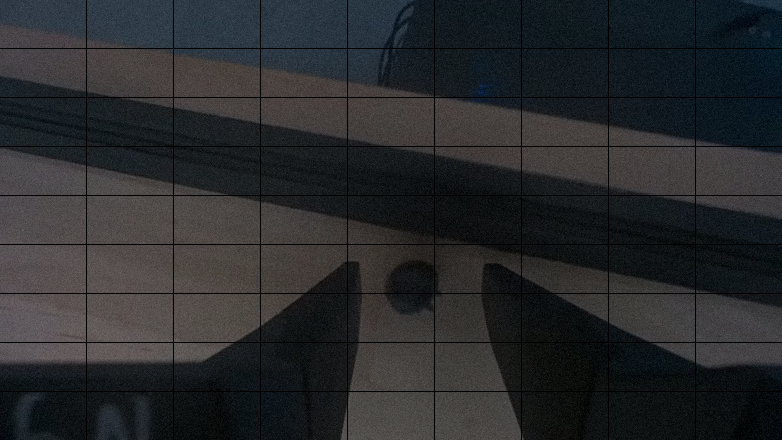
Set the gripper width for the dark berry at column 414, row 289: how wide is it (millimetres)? 15
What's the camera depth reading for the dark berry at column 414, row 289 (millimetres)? 109
